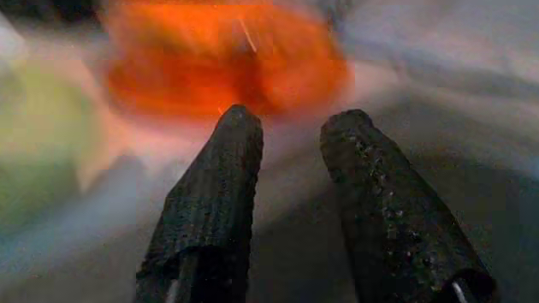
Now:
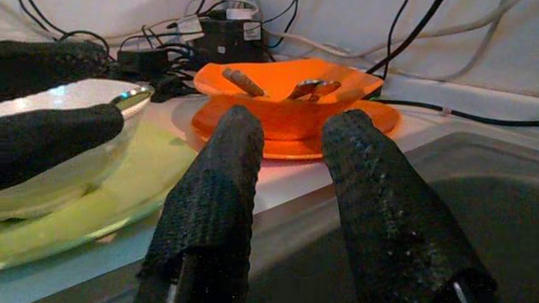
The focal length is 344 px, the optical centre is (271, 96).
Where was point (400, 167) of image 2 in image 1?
on the gripper
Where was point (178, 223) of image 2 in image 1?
on the gripper
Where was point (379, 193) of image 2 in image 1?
on the gripper
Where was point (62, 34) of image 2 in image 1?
out of view
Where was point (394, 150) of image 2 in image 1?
on the gripper
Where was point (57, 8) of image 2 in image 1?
out of view
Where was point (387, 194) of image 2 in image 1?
on the gripper
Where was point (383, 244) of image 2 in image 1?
on the gripper
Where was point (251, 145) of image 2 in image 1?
on the gripper
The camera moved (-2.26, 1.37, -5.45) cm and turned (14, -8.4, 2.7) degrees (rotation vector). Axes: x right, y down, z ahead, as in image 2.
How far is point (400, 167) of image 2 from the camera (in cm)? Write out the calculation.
Same point in image 1: it moves with the camera, so can't triangulate
Estimated depth: about 7.2 cm
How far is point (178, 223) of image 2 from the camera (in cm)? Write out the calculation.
Same point in image 1: it moves with the camera, so can't triangulate
Estimated depth: about 6.1 cm
